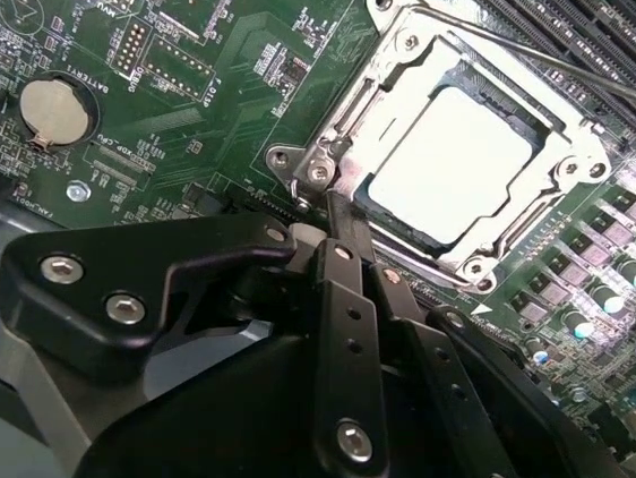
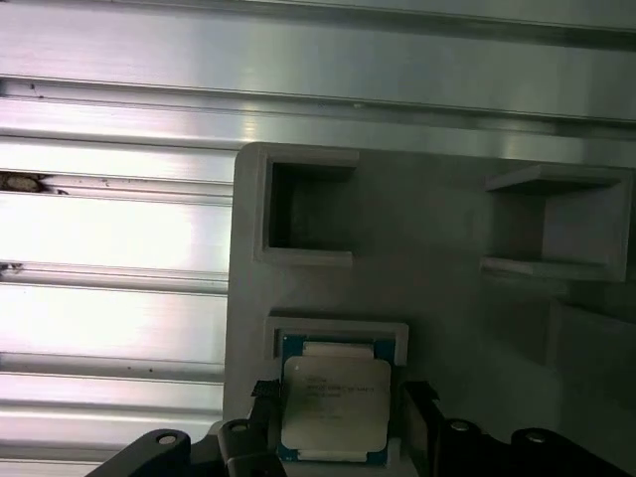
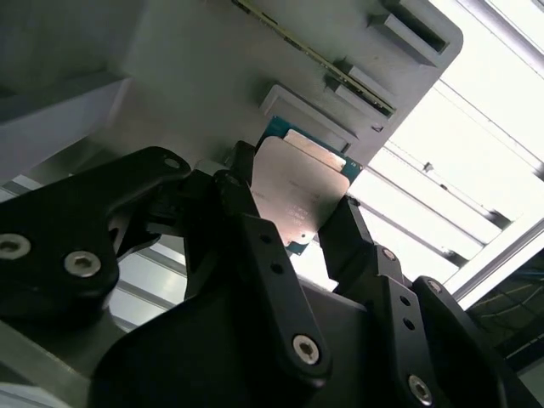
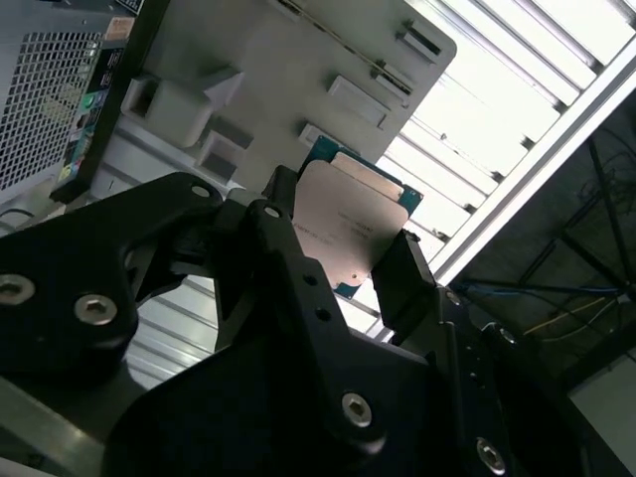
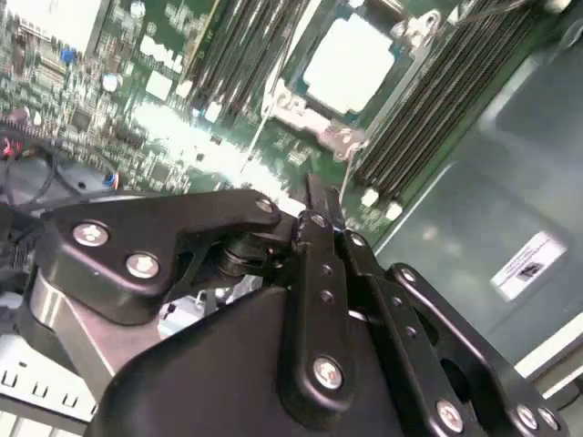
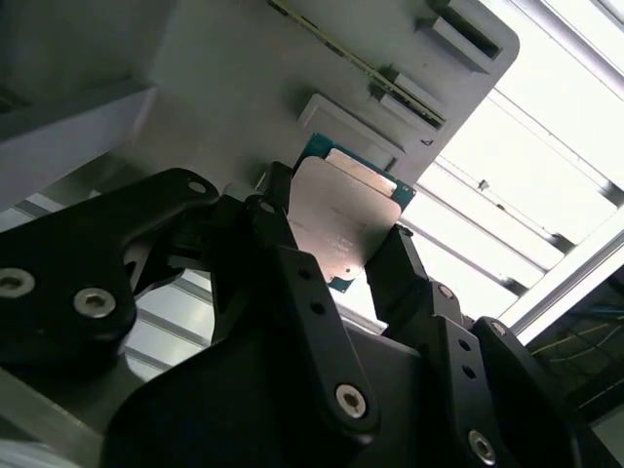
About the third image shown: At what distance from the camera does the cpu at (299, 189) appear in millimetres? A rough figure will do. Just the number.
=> 143
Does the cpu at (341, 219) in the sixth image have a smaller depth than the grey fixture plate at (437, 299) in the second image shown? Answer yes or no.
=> Yes.
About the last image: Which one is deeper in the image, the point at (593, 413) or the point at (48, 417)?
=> point at (593, 413)
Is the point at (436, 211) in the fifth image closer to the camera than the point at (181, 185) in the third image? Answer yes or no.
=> No.
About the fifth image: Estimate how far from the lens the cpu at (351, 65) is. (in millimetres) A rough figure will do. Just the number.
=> 214
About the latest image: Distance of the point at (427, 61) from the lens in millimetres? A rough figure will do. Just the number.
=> 186
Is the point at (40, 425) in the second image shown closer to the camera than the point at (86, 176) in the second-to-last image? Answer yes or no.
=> Yes.
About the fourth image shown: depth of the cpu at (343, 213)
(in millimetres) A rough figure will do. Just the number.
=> 142
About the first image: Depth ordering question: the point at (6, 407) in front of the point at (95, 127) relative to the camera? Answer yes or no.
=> Yes.
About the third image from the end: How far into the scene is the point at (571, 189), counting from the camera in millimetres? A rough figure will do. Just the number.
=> 1230
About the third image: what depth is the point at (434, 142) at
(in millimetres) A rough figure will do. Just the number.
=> 207
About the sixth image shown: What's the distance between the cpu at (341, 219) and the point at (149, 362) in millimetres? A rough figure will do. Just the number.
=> 223
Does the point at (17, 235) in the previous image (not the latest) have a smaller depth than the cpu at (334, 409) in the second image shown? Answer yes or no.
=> No.
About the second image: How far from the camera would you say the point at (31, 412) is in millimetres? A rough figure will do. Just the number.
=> 175
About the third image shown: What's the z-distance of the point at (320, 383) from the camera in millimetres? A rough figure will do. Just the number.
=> 57
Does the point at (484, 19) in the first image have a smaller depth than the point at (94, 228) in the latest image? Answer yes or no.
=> No.
